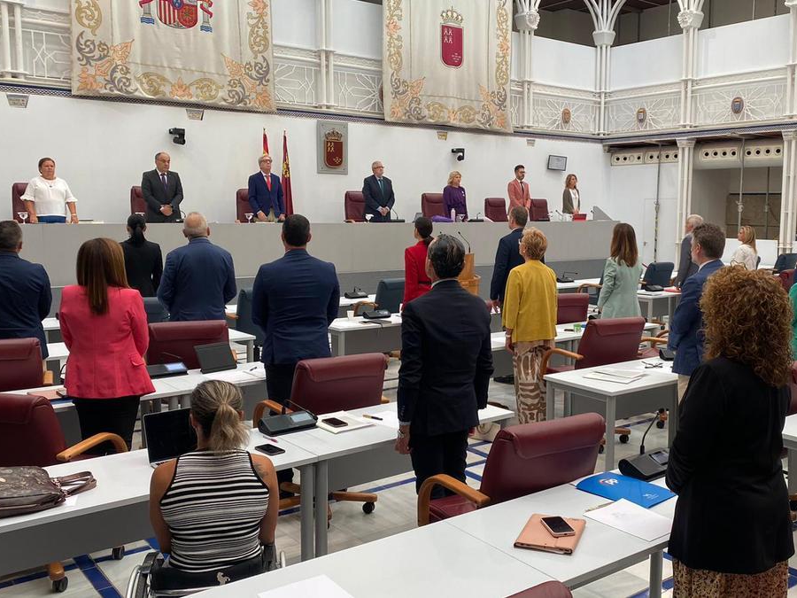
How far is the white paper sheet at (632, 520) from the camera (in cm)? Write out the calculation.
Endpoints: (595, 507), (667, 537)
Physical size: about 27.1 cm
Apparent size = sqrt((667 - 595)^2 + (537 - 507)^2) = 78 px
Focal length: about 790 px
Depth = focal length * physical size / apparent size = 790 * 27.1 / 78 = 274.5 cm
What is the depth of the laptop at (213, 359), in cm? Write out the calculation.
Endpoints: (197, 360), (234, 354)
Physical size: about 22.9 cm
Apparent size = sqrt((234 - 197)^2 + (360 - 354)^2) = 37 px
Depth = focal length * physical size / apparent size = 790 * 22.9 / 37 = 488.9 cm
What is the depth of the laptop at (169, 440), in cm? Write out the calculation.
Endpoints: (145, 440), (195, 431)
Physical size: about 20.8 cm
Apparent size = sqrt((195 - 145)^2 + (440 - 431)^2) = 51 px
Depth = focal length * physical size / apparent size = 790 * 20.8 / 51 = 322.2 cm
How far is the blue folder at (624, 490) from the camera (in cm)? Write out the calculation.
Endpoints: (584, 478), (665, 501)
Physical size: about 32.2 cm
Apparent size = sqrt((665 - 584)^2 + (501 - 478)^2) = 84 px
Depth = focal length * physical size / apparent size = 790 * 32.2 / 84 = 302.8 cm
